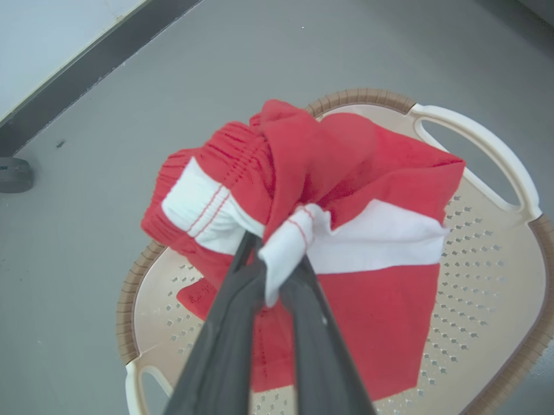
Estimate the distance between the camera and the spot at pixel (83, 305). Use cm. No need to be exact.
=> approx. 38 cm
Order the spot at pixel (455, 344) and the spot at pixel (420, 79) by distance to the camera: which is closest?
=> the spot at pixel (455, 344)
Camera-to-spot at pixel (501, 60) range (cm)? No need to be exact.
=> approx. 40 cm
